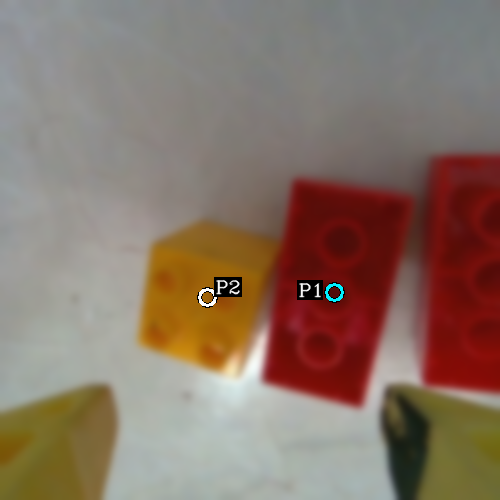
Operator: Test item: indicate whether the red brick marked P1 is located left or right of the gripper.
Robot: Right
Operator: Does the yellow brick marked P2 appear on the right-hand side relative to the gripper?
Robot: No
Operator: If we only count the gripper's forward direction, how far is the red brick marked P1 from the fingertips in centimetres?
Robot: 4 cm
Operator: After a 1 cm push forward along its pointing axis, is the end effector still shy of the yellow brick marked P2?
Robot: Yes
